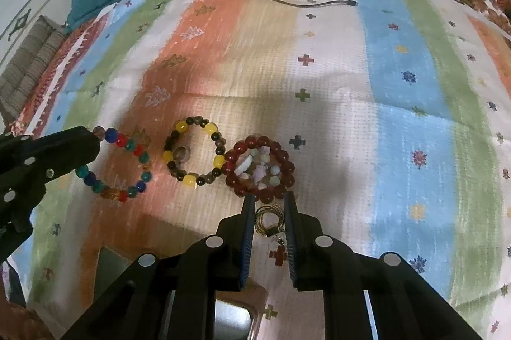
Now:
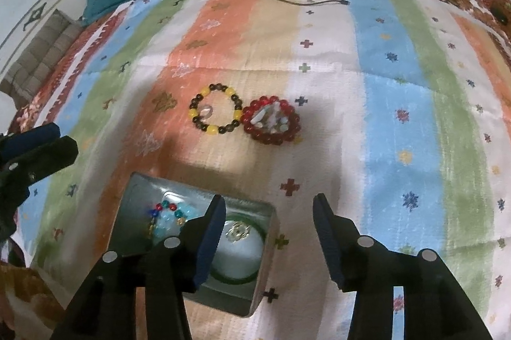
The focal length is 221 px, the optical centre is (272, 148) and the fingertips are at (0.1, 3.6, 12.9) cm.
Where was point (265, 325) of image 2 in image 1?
out of view
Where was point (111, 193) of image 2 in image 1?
[90, 246]
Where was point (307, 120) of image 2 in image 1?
[303, 169]
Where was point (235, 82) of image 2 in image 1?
[217, 114]
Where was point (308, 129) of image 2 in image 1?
[304, 183]
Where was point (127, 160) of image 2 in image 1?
[102, 210]
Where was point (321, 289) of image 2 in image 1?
out of view
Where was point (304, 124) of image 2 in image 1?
[299, 175]
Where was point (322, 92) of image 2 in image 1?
[324, 130]
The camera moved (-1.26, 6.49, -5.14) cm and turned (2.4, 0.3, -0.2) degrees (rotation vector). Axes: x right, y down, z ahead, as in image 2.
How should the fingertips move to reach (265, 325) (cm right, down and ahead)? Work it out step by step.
Same point in image 1: out of view, so can't triangulate
Estimated depth: about 16.2 cm
Right of the camera: about -0.7 cm
Down from the camera: about 17.1 cm
Offset = (right, down, depth) - fingertips = (-0.7, 17.1, 16.2) - (0.1, 3.6, 12.9) = (-0.8, 13.5, 3.3) cm
Would closing now pinch that exact spot? no
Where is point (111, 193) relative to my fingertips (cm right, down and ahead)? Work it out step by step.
Same point in image 1: (90, 246)
Lens distortion: too large to triangulate
Estimated depth: about 22.6 cm
Right of the camera: about -20.9 cm
Down from the camera: about 5.9 cm
Offset = (right, down, depth) - fingertips = (-20.9, 5.9, 22.6) - (0.1, 3.6, 12.9) = (-21.0, 2.3, 9.7) cm
Would closing now pinch that exact spot? no
